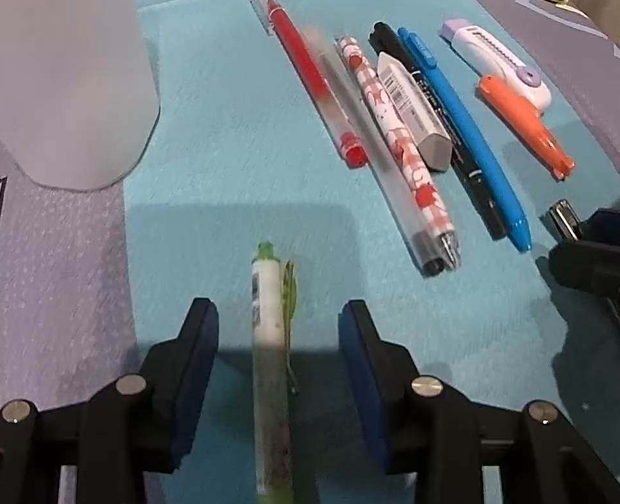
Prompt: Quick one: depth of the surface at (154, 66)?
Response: Looks like 178 millimetres.

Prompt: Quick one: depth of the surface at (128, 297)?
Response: Looks like 126 millimetres.

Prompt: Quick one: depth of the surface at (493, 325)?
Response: Looks like 132 millimetres.

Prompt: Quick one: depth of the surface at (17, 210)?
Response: Looks like 136 millimetres.

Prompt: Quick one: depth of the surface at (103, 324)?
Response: Looks like 121 millimetres.

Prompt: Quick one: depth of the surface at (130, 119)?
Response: Looks like 137 millimetres.

